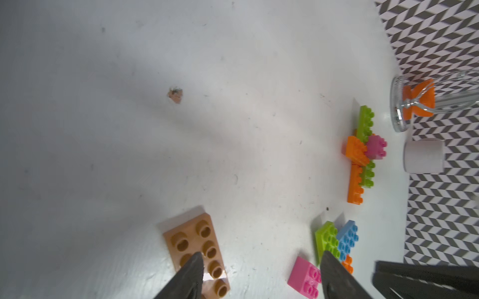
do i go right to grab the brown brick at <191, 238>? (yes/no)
no
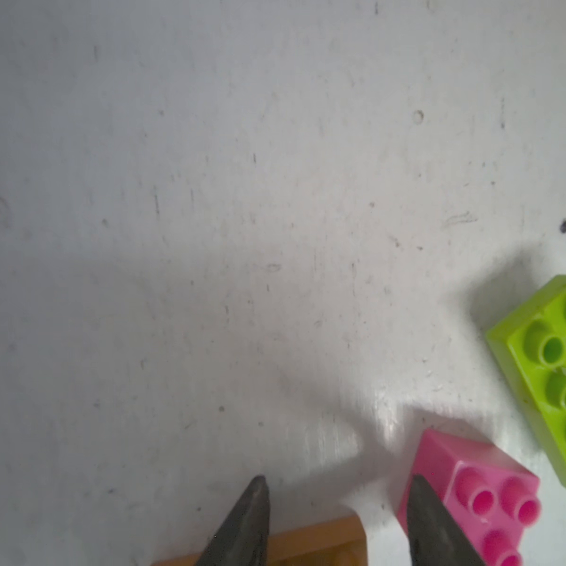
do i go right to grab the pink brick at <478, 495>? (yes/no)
yes
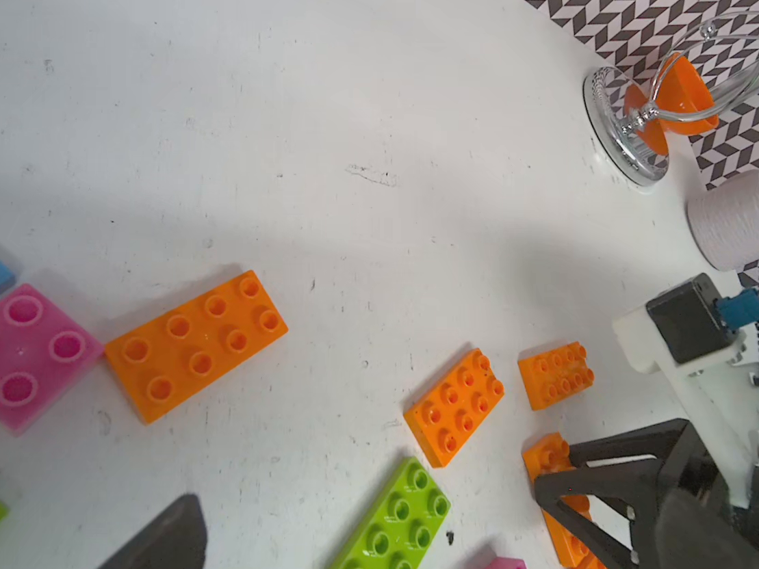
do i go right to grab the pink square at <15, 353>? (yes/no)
no
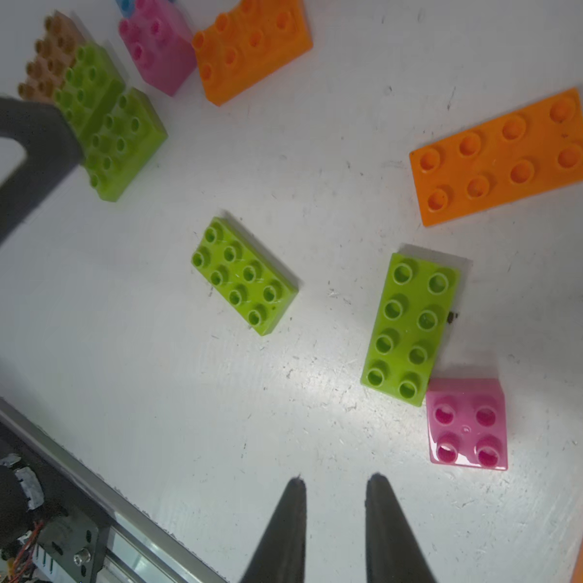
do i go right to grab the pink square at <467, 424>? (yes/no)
yes
